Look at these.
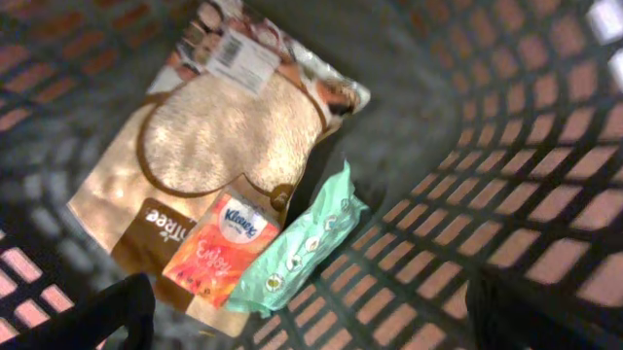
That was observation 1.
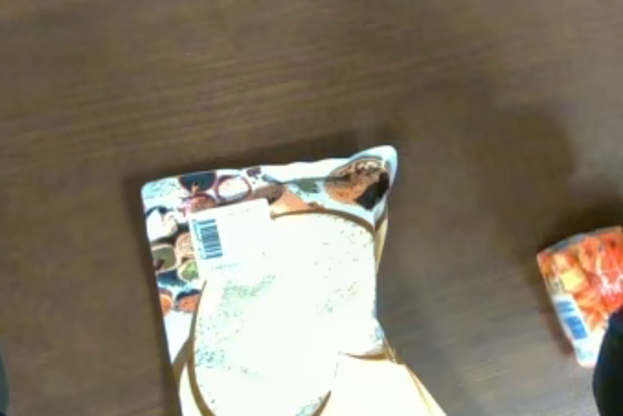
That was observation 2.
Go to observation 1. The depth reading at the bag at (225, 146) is 0.25 m.
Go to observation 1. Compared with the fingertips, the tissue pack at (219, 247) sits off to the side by 0.06 m left.
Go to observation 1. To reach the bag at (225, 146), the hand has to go left.
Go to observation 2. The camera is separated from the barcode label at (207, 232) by 0.36 m.
